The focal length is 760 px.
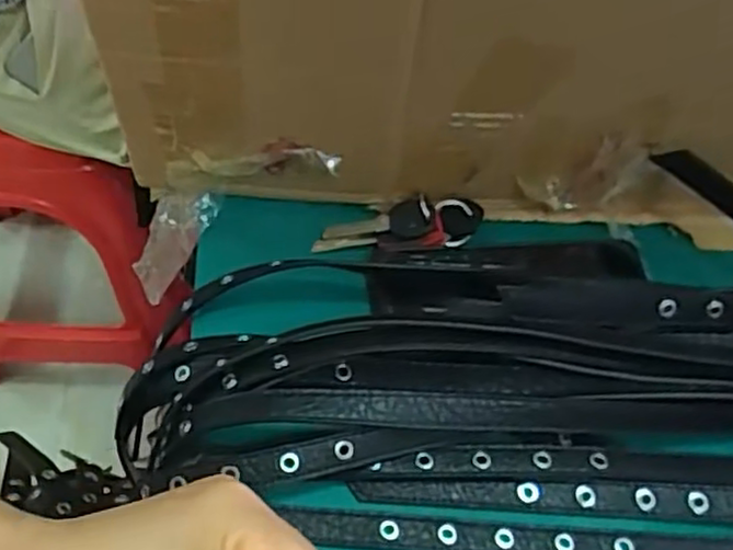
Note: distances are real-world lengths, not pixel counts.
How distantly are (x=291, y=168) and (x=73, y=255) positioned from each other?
36.82 inches

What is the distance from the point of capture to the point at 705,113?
0.442m

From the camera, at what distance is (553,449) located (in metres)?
0.399

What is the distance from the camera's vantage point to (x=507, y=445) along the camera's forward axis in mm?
398

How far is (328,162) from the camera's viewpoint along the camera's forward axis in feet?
1.519

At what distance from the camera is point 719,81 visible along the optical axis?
16.75 inches

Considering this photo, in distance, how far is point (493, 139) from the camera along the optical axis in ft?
1.490

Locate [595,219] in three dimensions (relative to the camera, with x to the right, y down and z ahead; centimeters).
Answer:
(14.9, -3.5, 50.6)

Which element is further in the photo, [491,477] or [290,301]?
[290,301]

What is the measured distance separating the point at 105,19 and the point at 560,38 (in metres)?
0.229

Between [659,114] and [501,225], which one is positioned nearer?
[659,114]

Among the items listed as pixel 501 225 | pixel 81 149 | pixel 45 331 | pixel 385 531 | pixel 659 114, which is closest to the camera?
pixel 385 531

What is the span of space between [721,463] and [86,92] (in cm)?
63.3

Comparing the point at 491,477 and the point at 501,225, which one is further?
the point at 501,225

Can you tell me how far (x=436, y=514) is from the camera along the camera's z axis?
381mm

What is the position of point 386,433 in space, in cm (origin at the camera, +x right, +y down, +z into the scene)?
(1.0, 8.2, 38.5)

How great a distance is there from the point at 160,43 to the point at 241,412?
0.645 ft

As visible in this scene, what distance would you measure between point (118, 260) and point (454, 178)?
56.1cm

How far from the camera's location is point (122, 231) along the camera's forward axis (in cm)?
89.8

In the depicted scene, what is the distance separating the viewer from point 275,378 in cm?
38.8

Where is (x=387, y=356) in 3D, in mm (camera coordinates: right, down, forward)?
(11, 46, 419)

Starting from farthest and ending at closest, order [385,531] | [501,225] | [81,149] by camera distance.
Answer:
1. [81,149]
2. [501,225]
3. [385,531]

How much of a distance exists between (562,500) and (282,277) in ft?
0.679
